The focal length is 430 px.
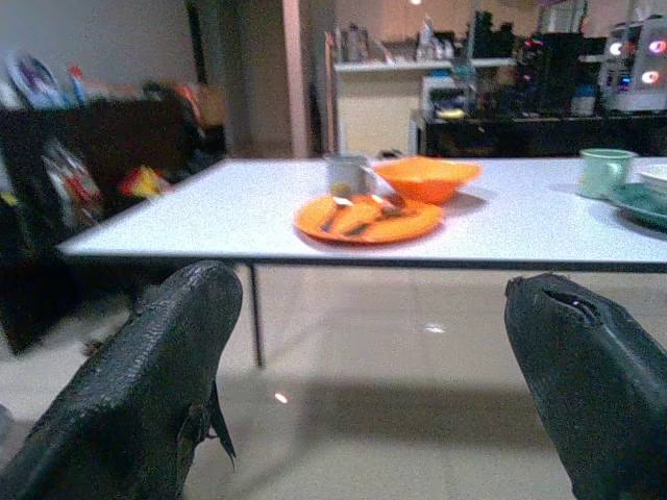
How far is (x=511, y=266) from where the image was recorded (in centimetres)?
51.2

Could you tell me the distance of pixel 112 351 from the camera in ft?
0.212

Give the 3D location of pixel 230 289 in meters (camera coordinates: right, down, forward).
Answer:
(-0.024, 0.008, 0.097)

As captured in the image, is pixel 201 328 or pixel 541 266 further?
pixel 541 266

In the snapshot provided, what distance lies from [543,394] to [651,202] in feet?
2.327

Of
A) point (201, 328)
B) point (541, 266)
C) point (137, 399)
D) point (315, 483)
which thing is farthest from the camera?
point (315, 483)

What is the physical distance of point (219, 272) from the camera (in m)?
0.092

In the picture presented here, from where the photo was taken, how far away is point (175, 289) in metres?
0.079

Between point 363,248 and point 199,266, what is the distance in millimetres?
457

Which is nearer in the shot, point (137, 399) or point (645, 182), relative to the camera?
point (137, 399)

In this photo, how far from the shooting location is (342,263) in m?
0.529

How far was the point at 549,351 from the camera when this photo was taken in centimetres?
8.2

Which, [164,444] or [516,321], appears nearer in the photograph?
[164,444]

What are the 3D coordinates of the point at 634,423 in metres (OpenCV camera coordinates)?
(0.043, 0.025, 0.062)

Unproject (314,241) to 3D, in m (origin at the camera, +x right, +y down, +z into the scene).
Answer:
(-0.030, -0.016, 0.570)

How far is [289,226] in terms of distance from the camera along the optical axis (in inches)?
24.53

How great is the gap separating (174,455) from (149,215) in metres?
0.721

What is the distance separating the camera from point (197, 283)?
0.082 meters

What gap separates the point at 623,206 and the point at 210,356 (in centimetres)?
69.0

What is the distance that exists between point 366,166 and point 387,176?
0.136 feet

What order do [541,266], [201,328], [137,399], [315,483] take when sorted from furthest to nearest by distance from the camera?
[315,483], [541,266], [201,328], [137,399]

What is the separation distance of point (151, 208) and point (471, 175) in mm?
561

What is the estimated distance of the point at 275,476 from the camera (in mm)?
970
